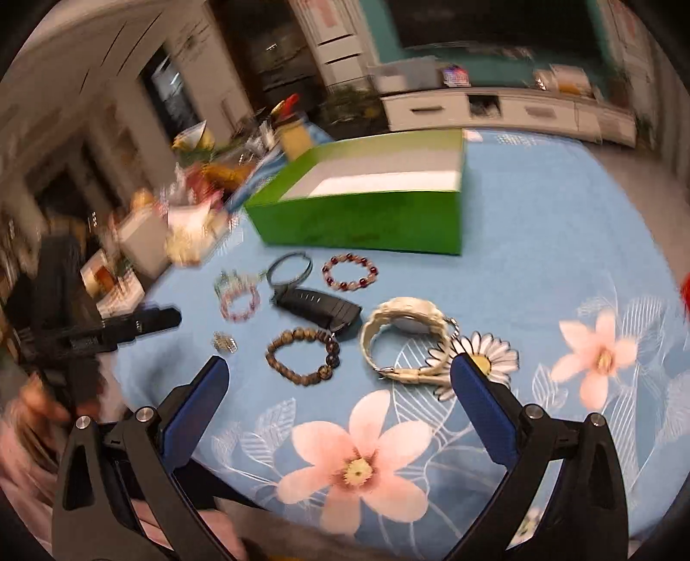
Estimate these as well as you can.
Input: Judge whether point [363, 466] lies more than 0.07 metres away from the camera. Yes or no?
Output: yes
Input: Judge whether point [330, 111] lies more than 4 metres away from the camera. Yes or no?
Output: no
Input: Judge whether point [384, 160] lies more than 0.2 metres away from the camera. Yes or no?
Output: yes
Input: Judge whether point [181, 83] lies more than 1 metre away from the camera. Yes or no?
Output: yes
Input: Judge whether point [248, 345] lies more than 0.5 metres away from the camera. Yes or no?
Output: no
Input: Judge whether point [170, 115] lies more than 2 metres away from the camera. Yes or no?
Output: yes
